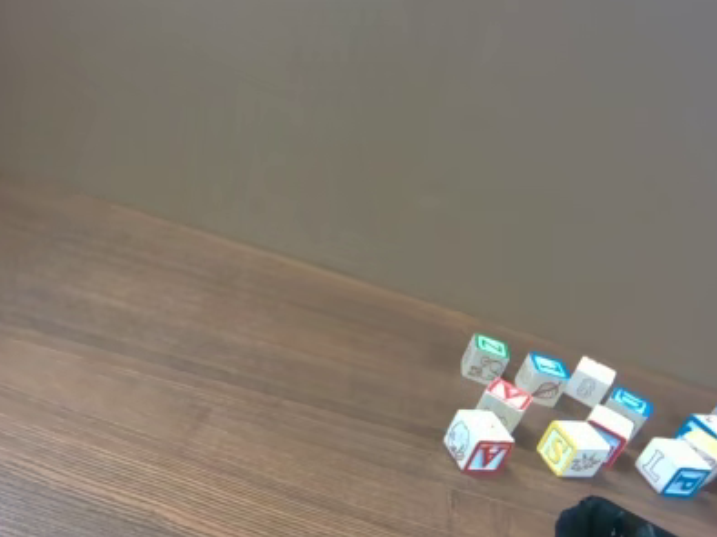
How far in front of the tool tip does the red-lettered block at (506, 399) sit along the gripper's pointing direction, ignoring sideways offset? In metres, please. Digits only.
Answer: 0.293
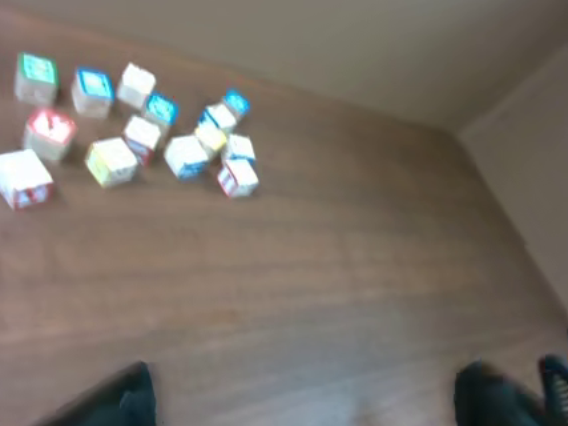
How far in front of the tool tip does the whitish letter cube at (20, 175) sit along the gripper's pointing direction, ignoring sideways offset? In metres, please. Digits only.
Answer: 0.253
